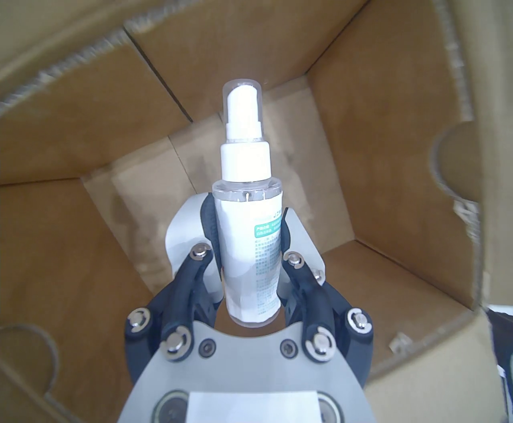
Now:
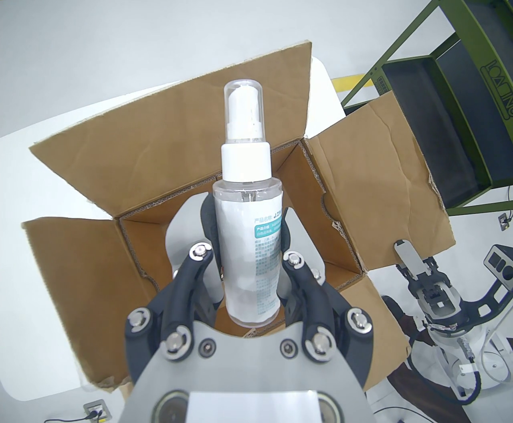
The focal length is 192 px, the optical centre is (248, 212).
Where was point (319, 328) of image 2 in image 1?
on the gripper
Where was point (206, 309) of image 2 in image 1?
on the gripper
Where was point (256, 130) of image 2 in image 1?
moved
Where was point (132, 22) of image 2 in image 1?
out of view
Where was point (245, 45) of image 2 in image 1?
out of view
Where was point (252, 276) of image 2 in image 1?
moved
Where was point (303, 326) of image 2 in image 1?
on the gripper
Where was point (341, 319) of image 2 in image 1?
on the gripper
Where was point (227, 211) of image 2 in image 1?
moved
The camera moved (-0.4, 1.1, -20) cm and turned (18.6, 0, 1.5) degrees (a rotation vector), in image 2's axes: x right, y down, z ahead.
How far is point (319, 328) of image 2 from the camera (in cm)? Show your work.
In image 1: it moves with the camera, so can't triangulate
Depth ~ 6.1 cm
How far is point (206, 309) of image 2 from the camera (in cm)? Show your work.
In image 1: it moves with the camera, so can't triangulate
Depth ~ 8.6 cm
